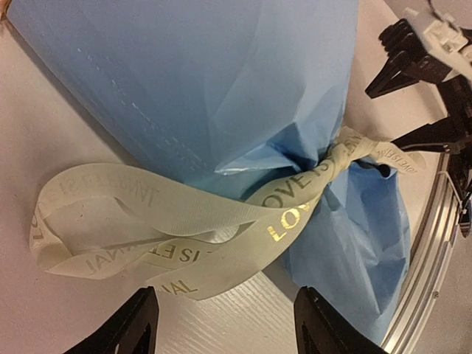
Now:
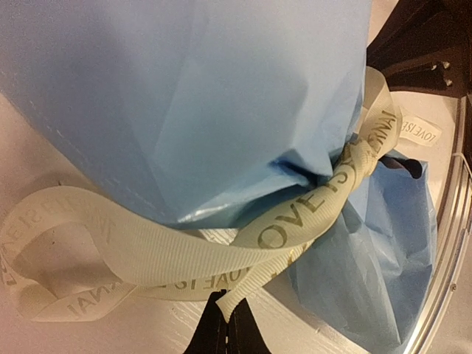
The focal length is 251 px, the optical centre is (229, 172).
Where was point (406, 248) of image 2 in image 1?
[382, 243]
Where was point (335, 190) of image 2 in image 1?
[318, 175]
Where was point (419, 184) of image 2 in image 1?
[390, 185]
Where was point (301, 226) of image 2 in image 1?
[293, 197]
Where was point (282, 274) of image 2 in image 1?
[276, 259]
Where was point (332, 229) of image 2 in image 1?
[317, 208]
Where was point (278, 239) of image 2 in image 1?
[276, 203]
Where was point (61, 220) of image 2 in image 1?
[96, 196]
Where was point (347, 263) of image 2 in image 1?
[329, 238]
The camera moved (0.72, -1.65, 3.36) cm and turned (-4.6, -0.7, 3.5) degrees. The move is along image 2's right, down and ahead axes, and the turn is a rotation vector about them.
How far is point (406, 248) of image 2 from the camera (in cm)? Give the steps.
Match in image 1: (382, 243)
Lens distortion: too large to triangulate
Estimated depth ≈ 12.6 cm
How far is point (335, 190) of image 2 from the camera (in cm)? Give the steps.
Match in image 1: (318, 175)
Lens distortion: too large to triangulate
Estimated depth ≈ 8.3 cm
